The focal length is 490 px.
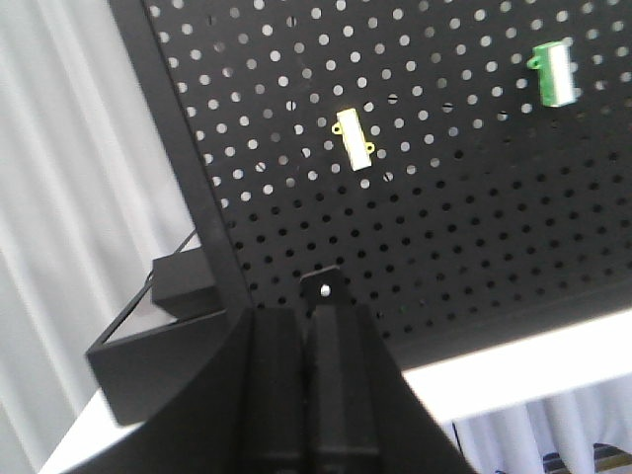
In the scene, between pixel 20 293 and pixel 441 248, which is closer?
pixel 441 248

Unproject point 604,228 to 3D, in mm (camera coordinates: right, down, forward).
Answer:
(200, 9, 329)

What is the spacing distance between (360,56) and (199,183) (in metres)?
0.13

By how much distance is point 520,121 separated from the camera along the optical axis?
1.022ft

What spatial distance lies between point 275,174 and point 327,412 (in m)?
0.25

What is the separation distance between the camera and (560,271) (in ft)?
1.10

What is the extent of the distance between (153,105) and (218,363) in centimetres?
25.3

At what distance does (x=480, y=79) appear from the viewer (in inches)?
12.02

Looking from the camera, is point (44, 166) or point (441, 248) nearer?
point (441, 248)

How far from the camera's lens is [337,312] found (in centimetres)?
10.6

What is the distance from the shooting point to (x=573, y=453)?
1138 millimetres

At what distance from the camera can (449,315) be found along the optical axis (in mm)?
349

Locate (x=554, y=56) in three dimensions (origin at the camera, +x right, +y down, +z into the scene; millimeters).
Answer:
(144, -92, 285)

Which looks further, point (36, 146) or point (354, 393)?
point (36, 146)

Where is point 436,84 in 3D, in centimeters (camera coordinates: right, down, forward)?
(8.2, -8.1, 30.6)

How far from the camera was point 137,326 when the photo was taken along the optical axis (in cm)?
41.2

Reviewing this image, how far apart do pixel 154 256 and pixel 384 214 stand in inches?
33.86

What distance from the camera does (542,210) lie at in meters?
0.33

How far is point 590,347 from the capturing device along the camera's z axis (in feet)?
1.09

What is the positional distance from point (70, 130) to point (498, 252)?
961 millimetres

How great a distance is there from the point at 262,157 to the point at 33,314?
3.252ft

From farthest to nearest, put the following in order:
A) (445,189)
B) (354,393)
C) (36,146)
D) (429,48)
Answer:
(36,146) → (445,189) → (429,48) → (354,393)

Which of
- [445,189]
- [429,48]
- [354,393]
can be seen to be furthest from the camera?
[445,189]
